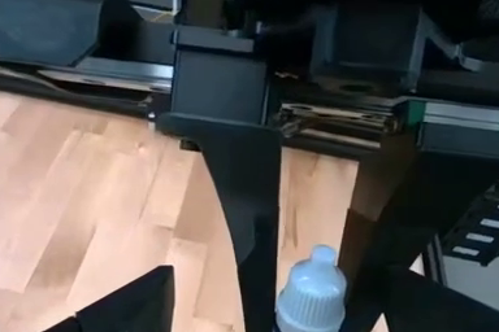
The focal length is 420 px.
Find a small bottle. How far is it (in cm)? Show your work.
Location: (312, 296)
Edges: (276, 316), (339, 325)
Span in the image = sqrt((339 - 276)^2 + (325 - 316)^2) = 64 px
Physical span: about 1.7 cm
Distance = focal length * physical span / span in the image = 420 * 1.7 / 64 = 11.2 cm
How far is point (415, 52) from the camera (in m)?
0.09
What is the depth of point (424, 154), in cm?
9.5
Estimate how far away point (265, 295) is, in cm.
11.8
